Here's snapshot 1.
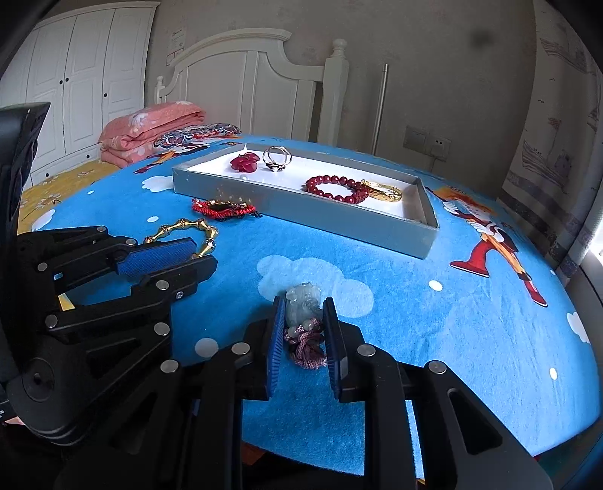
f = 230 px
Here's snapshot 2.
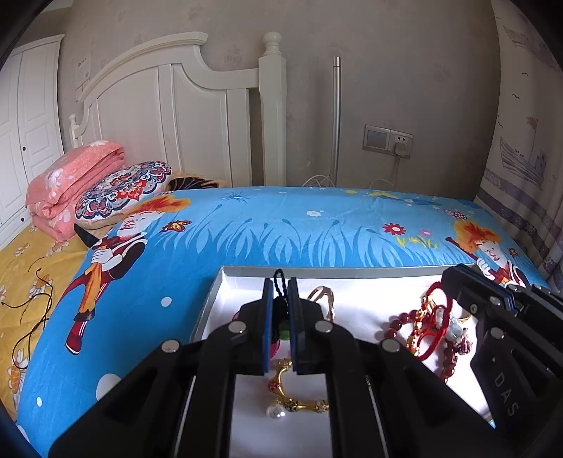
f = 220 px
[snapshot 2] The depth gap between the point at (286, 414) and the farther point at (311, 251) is 151 mm.
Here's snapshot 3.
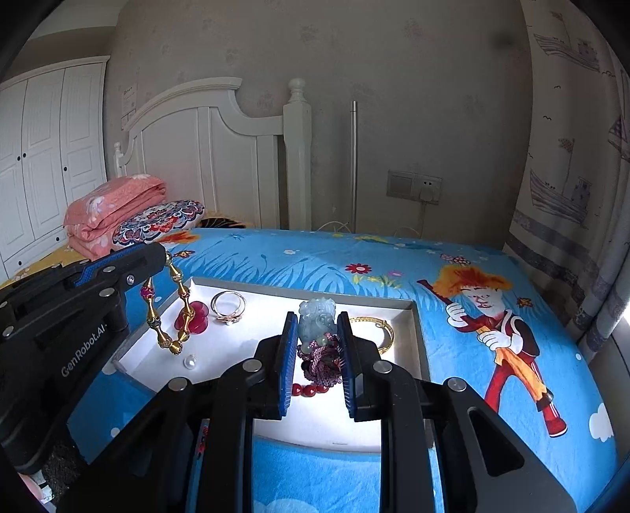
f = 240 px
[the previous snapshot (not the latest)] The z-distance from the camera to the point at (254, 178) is 789 mm.
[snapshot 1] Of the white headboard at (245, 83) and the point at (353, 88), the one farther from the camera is the white headboard at (245, 83).
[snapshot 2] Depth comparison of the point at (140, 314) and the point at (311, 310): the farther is the point at (140, 314).
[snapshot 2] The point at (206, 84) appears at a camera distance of 608 mm.
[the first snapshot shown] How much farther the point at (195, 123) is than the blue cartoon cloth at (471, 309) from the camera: 946 mm.
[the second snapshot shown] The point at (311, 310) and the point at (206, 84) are 808 mm apart.
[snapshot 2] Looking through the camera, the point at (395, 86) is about 510 mm away.
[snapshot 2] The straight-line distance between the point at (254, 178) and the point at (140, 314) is 675 mm.
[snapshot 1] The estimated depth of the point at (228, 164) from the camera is 333 mm.
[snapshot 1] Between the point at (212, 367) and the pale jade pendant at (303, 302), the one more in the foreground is the point at (212, 367).
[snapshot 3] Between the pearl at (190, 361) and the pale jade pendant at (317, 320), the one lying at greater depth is the pearl.
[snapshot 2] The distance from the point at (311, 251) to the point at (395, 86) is 642 mm.
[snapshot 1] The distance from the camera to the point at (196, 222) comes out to 198 mm.
